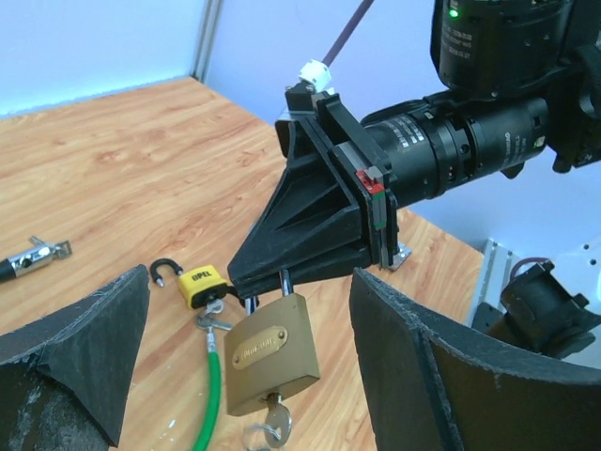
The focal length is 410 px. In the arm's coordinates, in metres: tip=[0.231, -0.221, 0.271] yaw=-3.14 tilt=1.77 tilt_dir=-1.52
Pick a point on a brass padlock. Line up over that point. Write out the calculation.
Brass padlock: at (270, 351)
Where the gripper would land: below the picture
Gap right in the picture ≈ 0.026 m
Gap up in the picture ≈ 0.008 m
Picture right, in the arm's axes = (cos(yaw), sin(yaw)) = (cos(-3.14), sin(-3.14)) = (-1.000, -0.002)
Picture up, in the arm's axes = (-sin(yaw), cos(yaw)) = (0.002, -1.000)
Move = gap right * picture right + gap up * picture up = 0.026 * (-1.000, -0.002) + 0.008 * (0.002, -1.000) = (-0.026, -0.008) m
Target = tip + move = (0.231, -0.221) + (-0.026, -0.008) = (0.205, -0.229) m
Length of the move = sqrt((-0.026)^2 + (-0.008)^2) = 0.027 m
Lined up to begin with (within 0.02 m)? 0.027 >= 0.02, so no
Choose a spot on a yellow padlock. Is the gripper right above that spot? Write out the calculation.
Yellow padlock: at (200, 285)
Where the gripper would land: below the picture
Gap right in the picture ≈ 0.004 m
Gap up in the picture ≈ 0.201 m
Picture right, in the arm's axes = (cos(yaw), sin(yaw)) = (cos(-3.14), sin(-3.14)) = (-1.000, -0.002)
Picture up, in the arm's axes = (-sin(yaw), cos(yaw)) = (0.002, -1.000)
Move = gap right * picture right + gap up * picture up = 0.004 * (-1.000, -0.002) + 0.201 * (0.002, -1.000) = (-0.004, -0.201) m
Target = tip + move = (0.231, -0.221) + (-0.004, -0.201) = (0.227, -0.422) m
Length of the move = sqrt((-0.004)^2 + (-0.201)^2) = 0.201 m
Lined up (within 0.02 m)? 0.201 >= 0.02, so no
